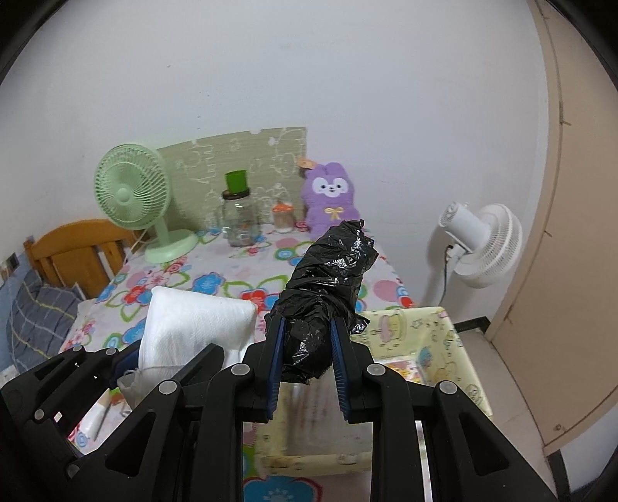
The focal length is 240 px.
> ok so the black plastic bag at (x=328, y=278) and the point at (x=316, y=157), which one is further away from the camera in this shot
the point at (x=316, y=157)
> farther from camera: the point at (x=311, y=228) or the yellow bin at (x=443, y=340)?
the point at (x=311, y=228)
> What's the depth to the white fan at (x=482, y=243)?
approx. 57.5 cm
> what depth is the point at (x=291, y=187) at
approx. 67.0 cm
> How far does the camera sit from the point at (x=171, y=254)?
approx. 56.1 cm
